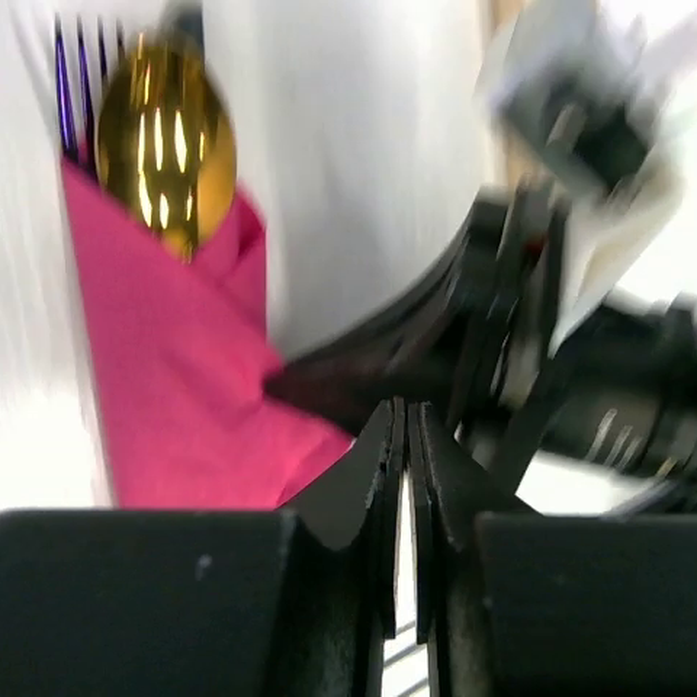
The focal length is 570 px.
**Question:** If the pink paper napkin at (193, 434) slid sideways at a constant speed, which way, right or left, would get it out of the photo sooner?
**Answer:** left

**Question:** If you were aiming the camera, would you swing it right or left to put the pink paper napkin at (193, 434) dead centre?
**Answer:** left

